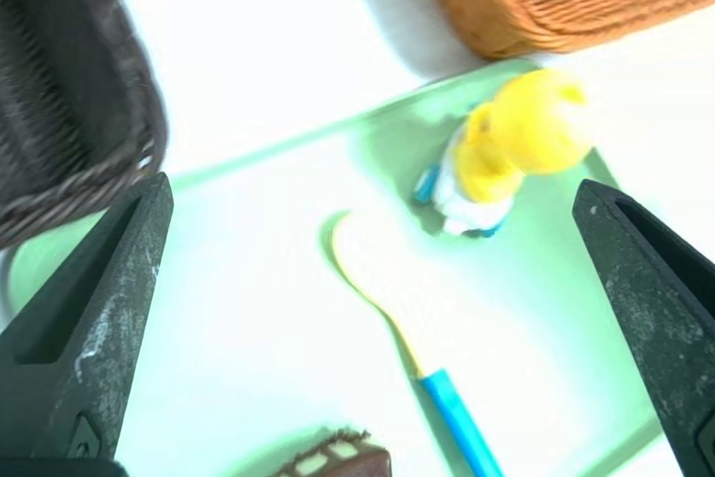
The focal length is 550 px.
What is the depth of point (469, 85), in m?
0.403
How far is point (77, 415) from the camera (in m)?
0.074
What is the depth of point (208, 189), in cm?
32.7
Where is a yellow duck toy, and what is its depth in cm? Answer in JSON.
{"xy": [522, 136], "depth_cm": 27.3}
